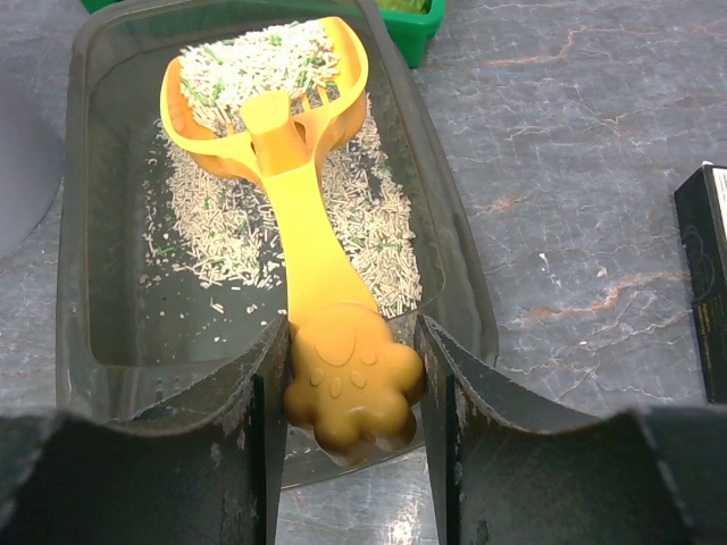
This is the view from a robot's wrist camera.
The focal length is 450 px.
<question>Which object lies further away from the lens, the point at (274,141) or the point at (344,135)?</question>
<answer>The point at (344,135)</answer>
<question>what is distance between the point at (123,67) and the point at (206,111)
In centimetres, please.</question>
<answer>16.9 cm</answer>
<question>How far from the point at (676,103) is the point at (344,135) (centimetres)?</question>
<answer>40.1 cm</answer>
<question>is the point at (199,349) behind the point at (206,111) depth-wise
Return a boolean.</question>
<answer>True</answer>
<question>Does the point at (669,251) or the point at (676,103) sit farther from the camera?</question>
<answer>The point at (676,103)</answer>
